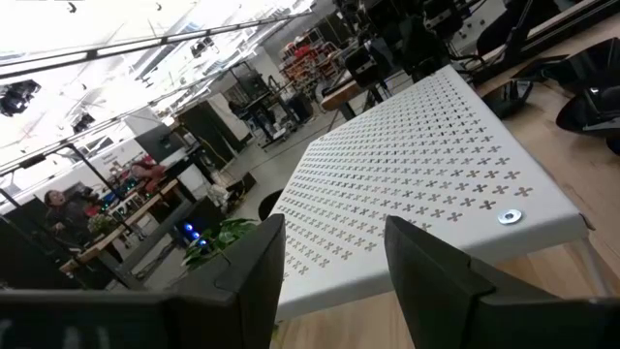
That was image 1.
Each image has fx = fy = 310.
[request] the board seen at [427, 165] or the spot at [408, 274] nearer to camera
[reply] the spot at [408, 274]
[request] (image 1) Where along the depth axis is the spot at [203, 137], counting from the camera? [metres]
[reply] 4.20 m
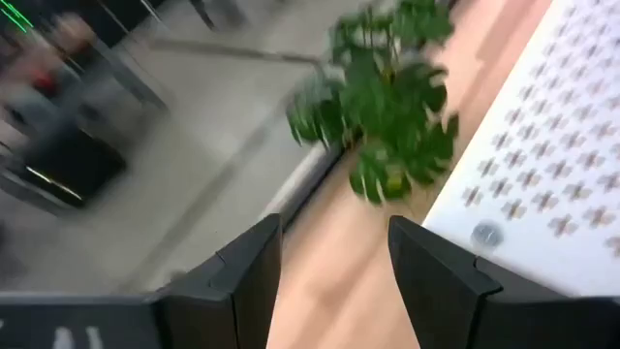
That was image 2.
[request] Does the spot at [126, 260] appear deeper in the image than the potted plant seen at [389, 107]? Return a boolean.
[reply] true
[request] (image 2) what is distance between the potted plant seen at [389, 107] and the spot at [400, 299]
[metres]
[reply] 0.16 m
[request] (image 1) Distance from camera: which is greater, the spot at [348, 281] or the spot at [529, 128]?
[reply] the spot at [529, 128]
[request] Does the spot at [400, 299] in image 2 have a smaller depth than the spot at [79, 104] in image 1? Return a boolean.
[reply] true
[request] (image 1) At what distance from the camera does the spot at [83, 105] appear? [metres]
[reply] 3.90 m
